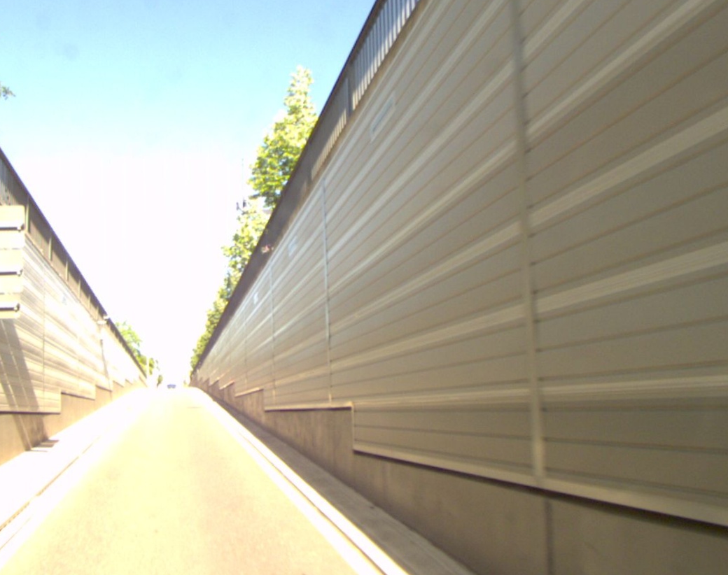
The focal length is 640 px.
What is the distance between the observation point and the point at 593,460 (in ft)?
11.5

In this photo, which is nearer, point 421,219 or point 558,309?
point 558,309

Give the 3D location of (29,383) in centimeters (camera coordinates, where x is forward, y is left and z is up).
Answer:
(1058, 617, -171)

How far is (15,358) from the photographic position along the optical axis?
9.69 m

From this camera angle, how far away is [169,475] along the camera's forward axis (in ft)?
30.1

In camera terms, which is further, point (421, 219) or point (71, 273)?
point (71, 273)

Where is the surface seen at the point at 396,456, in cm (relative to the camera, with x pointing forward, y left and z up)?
(618, -24, -158)

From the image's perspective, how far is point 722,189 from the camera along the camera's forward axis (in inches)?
115

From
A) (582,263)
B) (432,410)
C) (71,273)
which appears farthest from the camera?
(71,273)

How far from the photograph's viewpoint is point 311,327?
389 inches

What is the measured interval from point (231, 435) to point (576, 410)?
11.9 meters

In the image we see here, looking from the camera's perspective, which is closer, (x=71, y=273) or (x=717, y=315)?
(x=717, y=315)

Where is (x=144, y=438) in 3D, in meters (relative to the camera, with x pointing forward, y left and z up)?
(13.71, 5.03, -3.44)

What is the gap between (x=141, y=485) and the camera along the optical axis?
8.32 metres

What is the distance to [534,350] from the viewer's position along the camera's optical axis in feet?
13.2

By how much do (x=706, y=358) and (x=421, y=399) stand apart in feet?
9.49

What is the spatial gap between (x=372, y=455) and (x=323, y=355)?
2.43m

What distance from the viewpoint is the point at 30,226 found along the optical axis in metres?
12.2

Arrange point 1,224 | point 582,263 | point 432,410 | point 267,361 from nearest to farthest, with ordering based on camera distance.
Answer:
point 582,263
point 432,410
point 1,224
point 267,361

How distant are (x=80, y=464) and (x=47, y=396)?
2902 mm

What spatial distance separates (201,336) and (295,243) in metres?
57.7

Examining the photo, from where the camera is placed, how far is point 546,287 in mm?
3940

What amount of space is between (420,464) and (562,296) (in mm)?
2364
